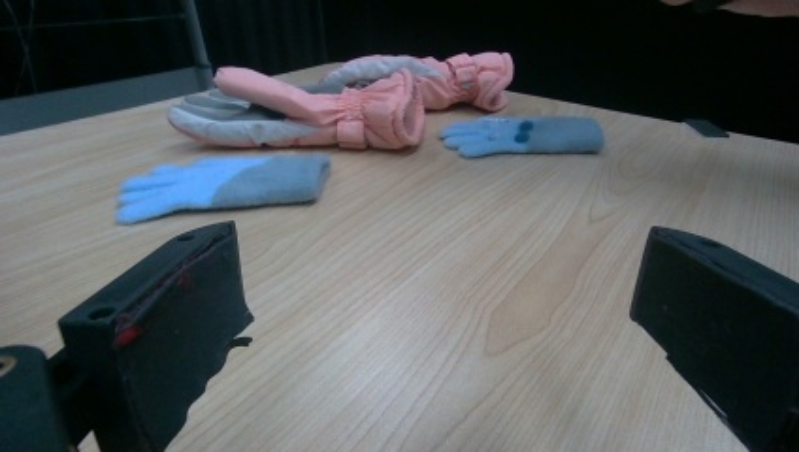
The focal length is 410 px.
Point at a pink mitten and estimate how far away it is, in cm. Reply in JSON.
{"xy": [370, 117], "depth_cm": 31.8}
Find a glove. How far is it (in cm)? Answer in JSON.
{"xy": [223, 183], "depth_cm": 26.9}
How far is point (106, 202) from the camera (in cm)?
27.0
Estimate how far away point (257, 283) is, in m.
0.201
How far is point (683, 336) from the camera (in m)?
0.076
